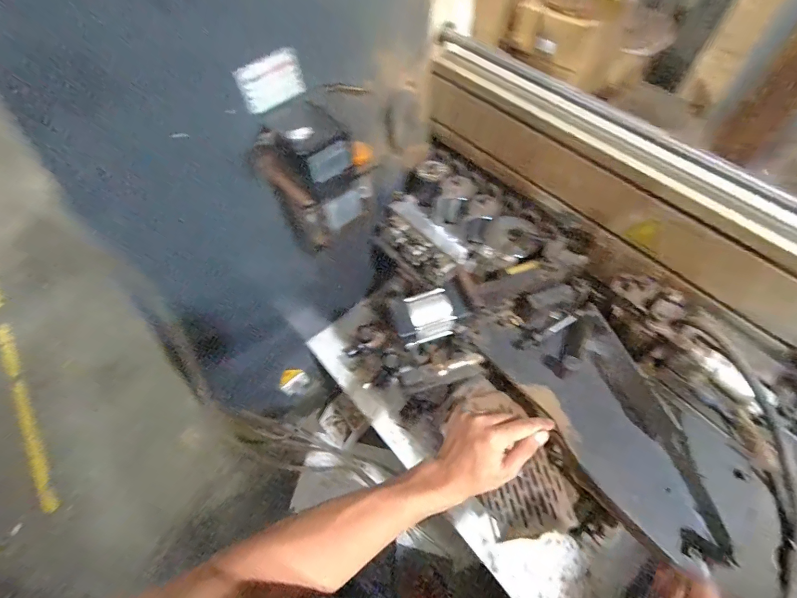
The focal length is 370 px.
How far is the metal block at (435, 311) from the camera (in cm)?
64.0
